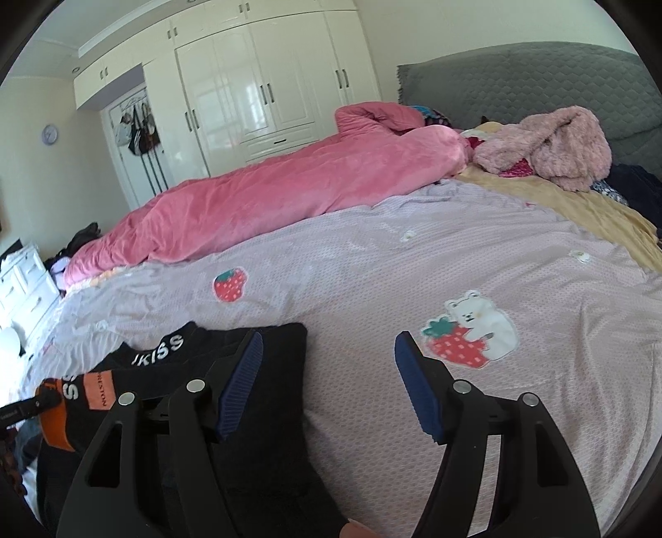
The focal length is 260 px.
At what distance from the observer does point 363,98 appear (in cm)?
225.6

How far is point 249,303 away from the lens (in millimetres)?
324

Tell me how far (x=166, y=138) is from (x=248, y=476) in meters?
2.857

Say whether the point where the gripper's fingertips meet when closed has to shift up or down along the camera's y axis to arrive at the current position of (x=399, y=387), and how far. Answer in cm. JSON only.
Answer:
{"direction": "down", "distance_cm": 5.6}

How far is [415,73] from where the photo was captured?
1.361 meters

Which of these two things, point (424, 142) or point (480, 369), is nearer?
point (480, 369)

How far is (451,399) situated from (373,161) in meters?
0.504

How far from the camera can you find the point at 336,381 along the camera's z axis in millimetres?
203

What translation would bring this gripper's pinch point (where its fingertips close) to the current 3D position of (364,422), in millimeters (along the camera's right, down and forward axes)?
(25, 74, 34)

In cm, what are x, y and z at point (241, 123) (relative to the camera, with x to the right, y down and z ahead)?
(-87.8, -148.4, 211.9)

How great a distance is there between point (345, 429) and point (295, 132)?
2.669m

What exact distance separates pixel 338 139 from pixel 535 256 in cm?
107.6

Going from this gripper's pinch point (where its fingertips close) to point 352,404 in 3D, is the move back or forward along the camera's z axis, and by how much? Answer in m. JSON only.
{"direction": "forward", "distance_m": 0.050}

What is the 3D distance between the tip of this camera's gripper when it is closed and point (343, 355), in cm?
10.5

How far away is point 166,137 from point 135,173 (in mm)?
1005

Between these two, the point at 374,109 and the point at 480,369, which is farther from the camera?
the point at 374,109

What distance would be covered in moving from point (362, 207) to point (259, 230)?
199 mm

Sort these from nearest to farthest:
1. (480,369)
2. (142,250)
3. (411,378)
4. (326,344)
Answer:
(411,378)
(480,369)
(326,344)
(142,250)

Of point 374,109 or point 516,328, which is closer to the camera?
point 516,328

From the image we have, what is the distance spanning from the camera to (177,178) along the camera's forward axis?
2195 millimetres

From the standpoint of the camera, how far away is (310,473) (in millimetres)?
124

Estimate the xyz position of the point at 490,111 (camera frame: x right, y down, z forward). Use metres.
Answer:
(0.831, -0.824, 0.909)

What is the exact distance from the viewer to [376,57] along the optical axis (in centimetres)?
196.7

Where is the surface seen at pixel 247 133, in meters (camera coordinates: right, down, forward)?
(-0.816, -1.401, 2.188)

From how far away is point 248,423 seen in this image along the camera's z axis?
0.167 meters

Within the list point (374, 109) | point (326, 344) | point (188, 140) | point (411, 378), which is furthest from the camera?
point (188, 140)

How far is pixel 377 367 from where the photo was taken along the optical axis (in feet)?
0.674
